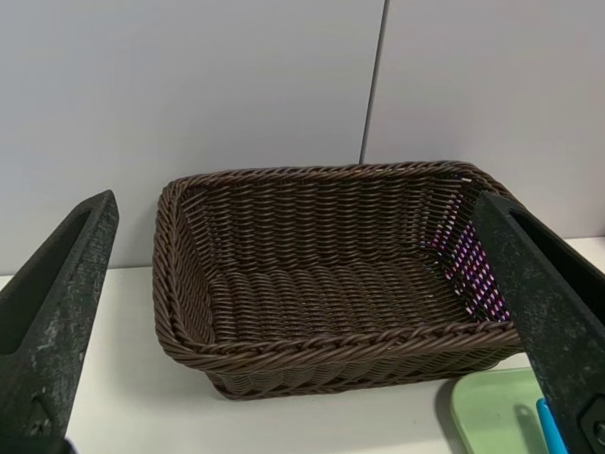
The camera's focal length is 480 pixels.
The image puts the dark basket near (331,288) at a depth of 0.457 m.
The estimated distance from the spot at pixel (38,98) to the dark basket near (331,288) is 0.302 m.
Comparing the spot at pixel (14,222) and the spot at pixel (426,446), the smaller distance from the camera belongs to the spot at pixel (426,446).
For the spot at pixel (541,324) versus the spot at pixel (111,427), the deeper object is the spot at pixel (111,427).
